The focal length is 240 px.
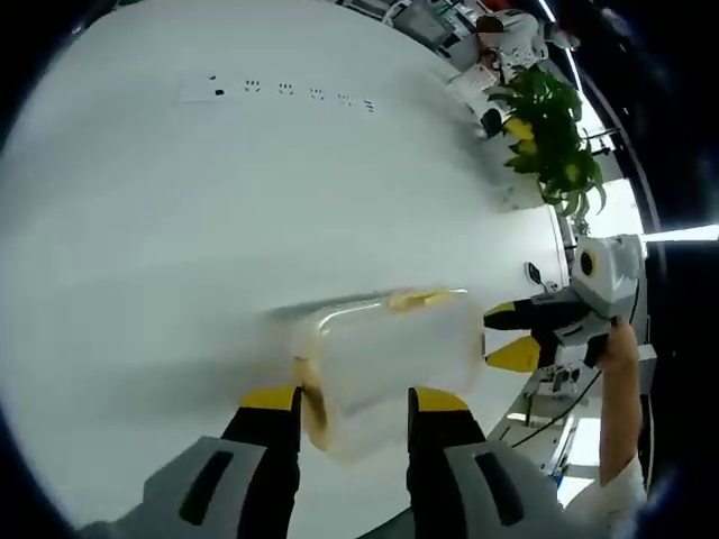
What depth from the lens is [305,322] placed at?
0.629ft

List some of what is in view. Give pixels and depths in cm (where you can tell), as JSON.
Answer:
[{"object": "white table", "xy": [169, 225], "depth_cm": 14.1}, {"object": "clear plastic food container", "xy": [388, 354]}]

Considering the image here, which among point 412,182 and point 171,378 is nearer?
point 171,378

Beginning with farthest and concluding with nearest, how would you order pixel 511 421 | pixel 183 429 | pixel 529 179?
pixel 511 421 > pixel 529 179 > pixel 183 429

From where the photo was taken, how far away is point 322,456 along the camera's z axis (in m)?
0.18

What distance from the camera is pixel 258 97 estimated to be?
191 mm

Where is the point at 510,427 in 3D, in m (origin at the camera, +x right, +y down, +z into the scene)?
(1.602, 1.540, 1.695)

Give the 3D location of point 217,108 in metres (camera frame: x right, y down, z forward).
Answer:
(-0.142, -0.174, 0.165)

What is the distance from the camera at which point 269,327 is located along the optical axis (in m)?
0.18

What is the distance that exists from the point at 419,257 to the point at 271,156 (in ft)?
0.65

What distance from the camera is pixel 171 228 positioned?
14.2cm

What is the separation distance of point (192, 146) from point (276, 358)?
20.4cm

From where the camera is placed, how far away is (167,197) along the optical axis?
0.462ft

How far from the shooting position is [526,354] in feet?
0.50

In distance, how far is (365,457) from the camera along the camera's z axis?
7.86 inches

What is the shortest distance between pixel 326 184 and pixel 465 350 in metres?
0.28

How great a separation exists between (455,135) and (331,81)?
0.29 meters

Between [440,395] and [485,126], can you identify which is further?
[485,126]
